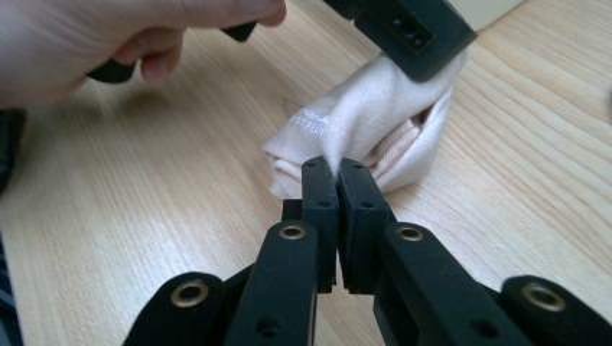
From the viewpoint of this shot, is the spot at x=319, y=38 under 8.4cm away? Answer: nope
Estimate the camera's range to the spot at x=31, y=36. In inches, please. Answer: It's roughly 3.8in from the lens.
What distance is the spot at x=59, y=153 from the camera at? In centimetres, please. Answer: Estimated at 15.4cm.
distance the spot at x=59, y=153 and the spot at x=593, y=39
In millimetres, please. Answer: About 292mm, straight-line.
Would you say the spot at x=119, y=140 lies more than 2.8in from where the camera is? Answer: yep
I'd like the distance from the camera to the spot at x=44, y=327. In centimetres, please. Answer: It's about 11.4cm away.
